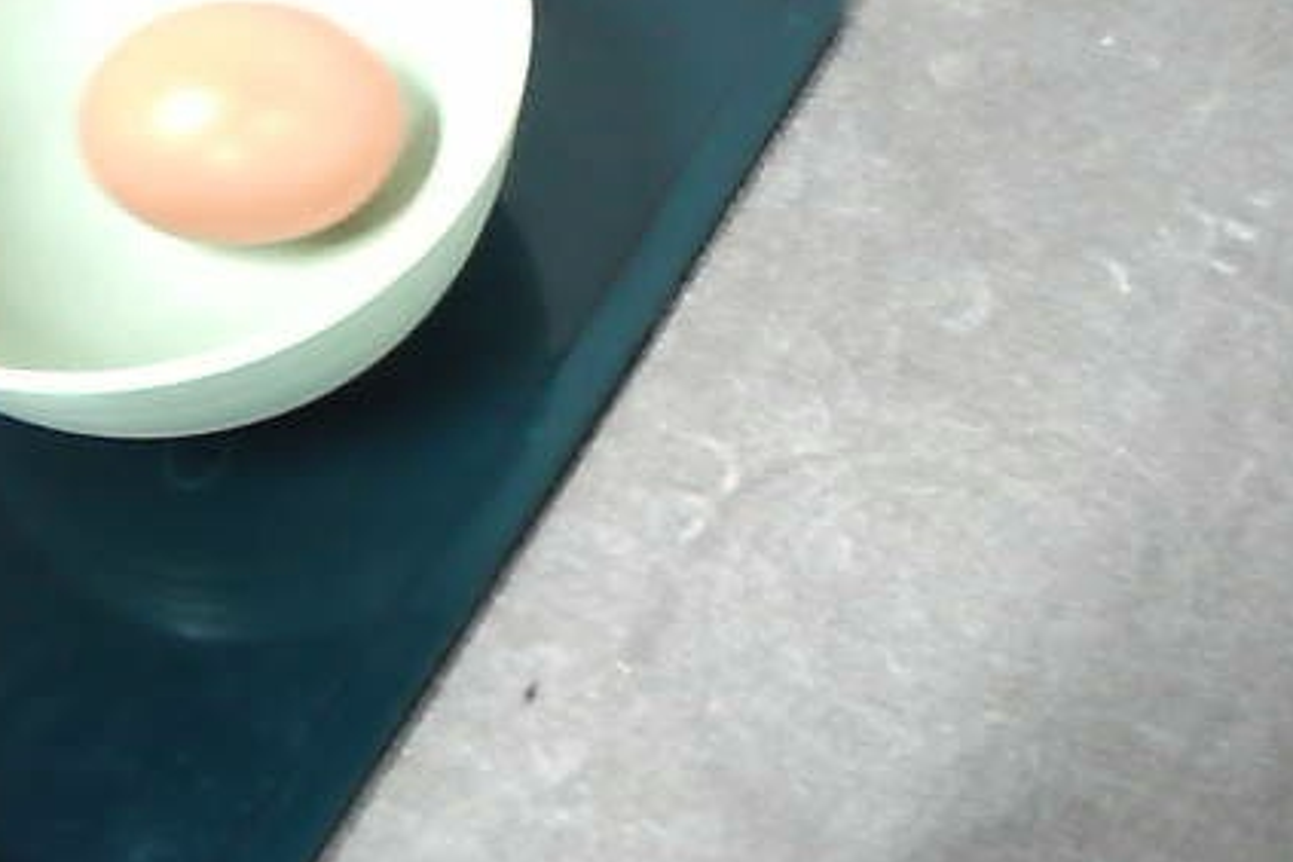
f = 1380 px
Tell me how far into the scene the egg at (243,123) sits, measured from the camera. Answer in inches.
9.7 in

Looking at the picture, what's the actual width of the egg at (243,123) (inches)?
1.7 in

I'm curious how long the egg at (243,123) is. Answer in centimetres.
6.1 cm

